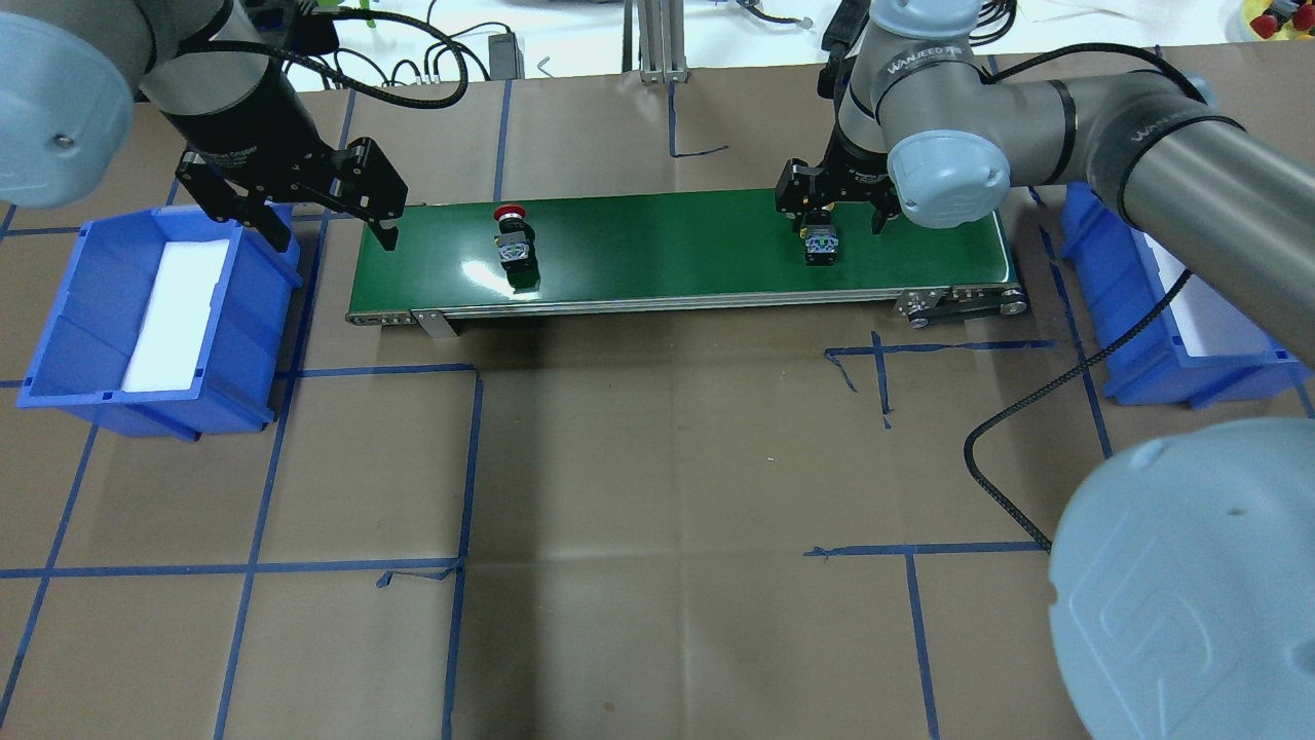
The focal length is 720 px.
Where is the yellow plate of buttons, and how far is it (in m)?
(1269, 20), 1.125 m
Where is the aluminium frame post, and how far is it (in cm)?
(662, 31), 98.7 cm
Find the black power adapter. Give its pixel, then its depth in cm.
(506, 61), 120.9 cm
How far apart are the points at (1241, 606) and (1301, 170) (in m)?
0.309
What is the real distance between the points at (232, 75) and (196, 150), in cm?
7.0
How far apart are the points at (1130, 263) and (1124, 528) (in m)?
0.676
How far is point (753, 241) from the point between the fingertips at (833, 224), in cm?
9.9
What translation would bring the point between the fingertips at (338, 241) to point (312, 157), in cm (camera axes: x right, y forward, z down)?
2.7, -10.0, -3.9
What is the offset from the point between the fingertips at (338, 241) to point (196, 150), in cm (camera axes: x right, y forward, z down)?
-2.9, -13.7, -3.3
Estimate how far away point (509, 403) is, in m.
0.870
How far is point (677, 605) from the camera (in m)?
0.767
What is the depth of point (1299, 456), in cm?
20.6
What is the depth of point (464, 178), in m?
1.028
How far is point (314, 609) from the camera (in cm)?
78.3
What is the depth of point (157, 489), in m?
0.854
